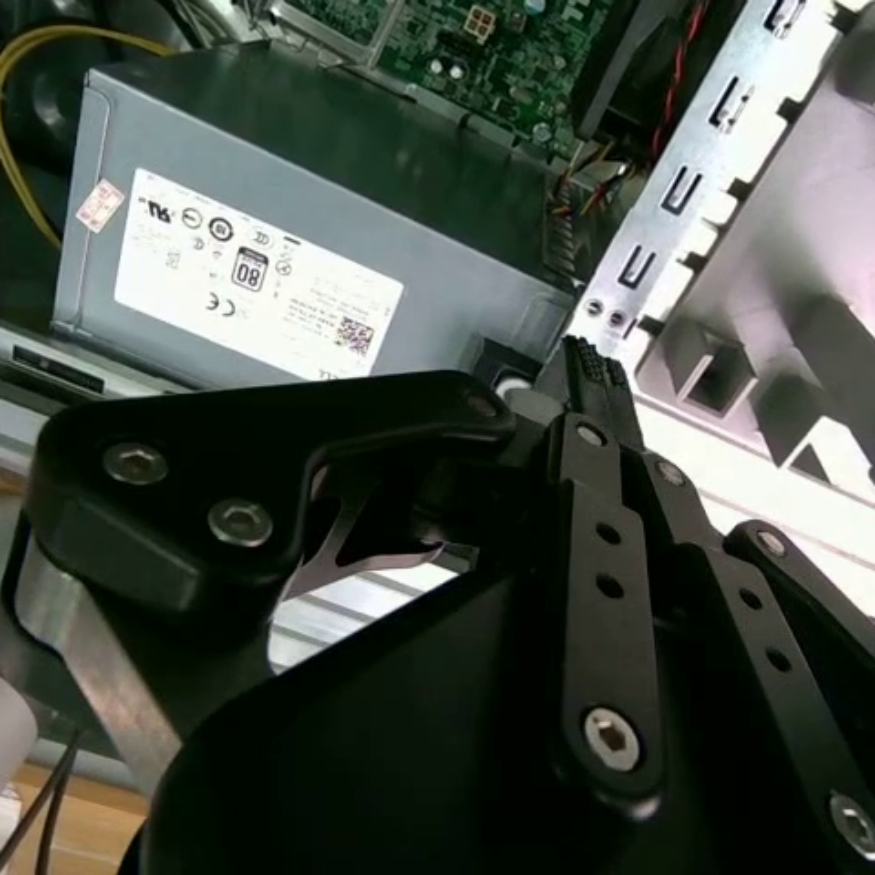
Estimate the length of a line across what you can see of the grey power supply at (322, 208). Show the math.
Actual size ≈ 16.3 cm
Edges: (66, 227), (543, 193)
Size in the image = sqrt((543 - 66)^2 + (227 - 193)^2) = 478 px
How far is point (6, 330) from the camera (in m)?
0.21
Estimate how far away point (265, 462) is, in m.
0.09
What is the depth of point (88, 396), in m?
0.22
